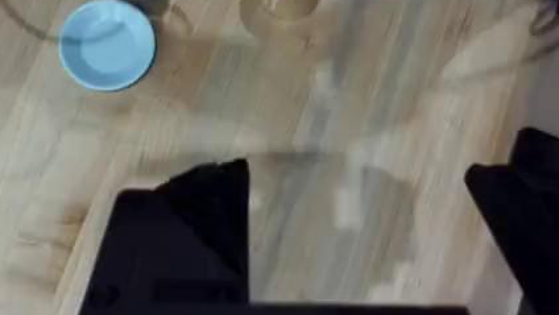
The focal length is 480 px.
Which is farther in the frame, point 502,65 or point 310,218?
point 502,65

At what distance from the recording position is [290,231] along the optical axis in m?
0.399

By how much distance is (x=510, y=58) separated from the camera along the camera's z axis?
43.3 centimetres

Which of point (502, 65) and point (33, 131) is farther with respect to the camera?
point (502, 65)

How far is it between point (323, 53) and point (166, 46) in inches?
5.33

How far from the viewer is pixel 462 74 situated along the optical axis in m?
0.427

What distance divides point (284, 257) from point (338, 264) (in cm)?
4.5

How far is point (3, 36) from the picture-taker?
389 millimetres

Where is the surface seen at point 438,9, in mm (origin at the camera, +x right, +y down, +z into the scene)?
(140, -131, 431)

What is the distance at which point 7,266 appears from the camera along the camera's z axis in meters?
0.373

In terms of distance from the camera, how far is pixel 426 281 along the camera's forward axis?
40.7 centimetres

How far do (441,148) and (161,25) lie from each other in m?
0.262

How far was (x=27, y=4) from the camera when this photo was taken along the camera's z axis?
1.291 feet

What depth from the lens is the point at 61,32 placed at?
1.263 ft

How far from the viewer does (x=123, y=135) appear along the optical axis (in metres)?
0.392

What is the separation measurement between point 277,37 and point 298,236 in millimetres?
170

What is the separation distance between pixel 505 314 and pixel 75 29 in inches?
16.82

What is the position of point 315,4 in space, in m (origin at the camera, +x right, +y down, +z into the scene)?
(0.030, -0.129, 0.403)

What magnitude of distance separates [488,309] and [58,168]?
14.62 inches

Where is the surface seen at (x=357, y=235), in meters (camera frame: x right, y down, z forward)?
(0.065, 0.064, 0.405)

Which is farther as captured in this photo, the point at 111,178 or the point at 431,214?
the point at 431,214
